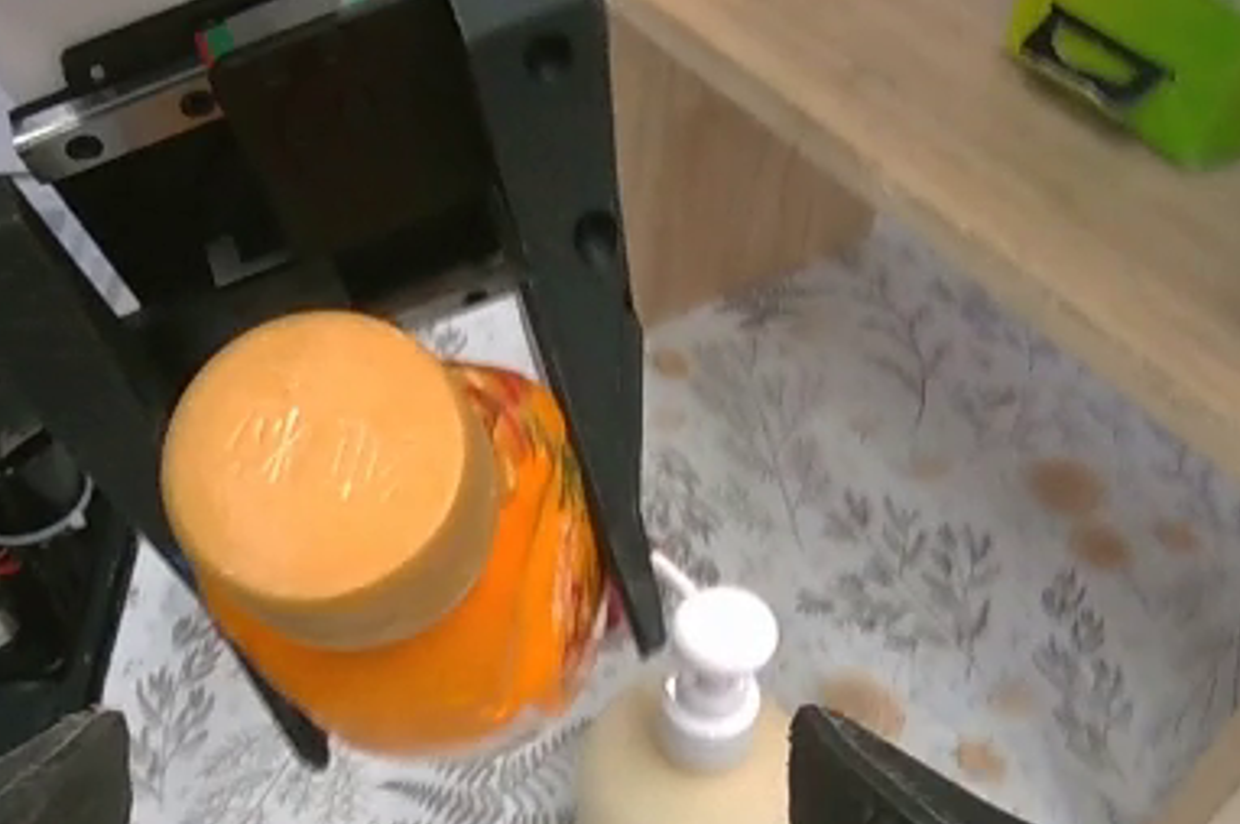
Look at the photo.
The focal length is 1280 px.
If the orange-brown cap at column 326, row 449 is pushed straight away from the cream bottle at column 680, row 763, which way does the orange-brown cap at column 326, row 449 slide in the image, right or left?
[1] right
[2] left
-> 2
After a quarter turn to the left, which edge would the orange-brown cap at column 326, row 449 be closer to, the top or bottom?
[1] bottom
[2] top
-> 1
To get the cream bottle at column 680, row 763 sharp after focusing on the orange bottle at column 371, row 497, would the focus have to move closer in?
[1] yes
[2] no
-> 2
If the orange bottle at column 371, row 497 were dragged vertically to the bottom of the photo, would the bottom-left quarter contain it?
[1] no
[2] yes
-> 2
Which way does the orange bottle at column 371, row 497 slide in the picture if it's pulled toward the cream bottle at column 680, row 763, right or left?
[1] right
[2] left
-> 1
